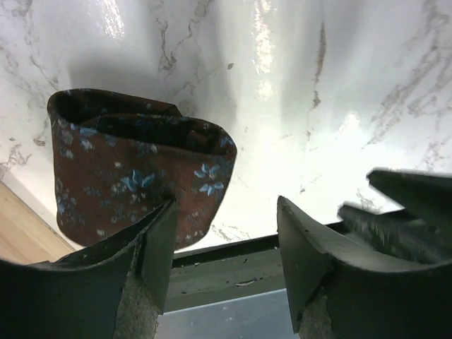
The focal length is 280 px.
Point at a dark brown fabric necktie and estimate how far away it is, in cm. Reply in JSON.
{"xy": [128, 153], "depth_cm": 12.3}
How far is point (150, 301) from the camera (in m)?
0.098
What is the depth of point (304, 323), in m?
0.097
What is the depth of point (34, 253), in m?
0.207
